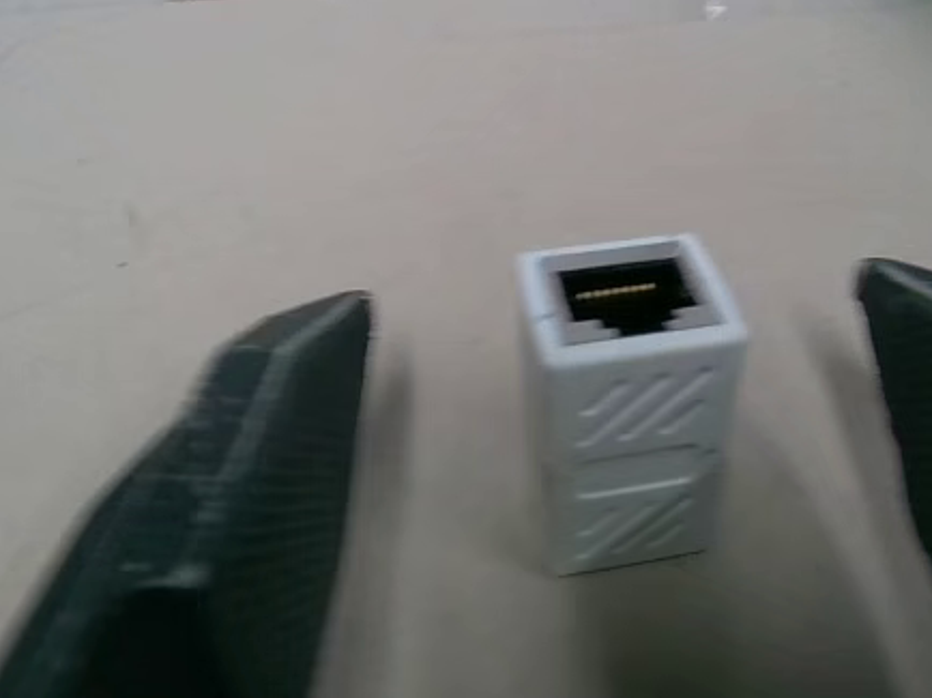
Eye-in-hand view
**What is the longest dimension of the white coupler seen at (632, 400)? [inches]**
approx. 1.4 in

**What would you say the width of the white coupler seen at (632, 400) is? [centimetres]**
approx. 1.9 cm

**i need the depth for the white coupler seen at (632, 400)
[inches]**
approx. 3.2 in

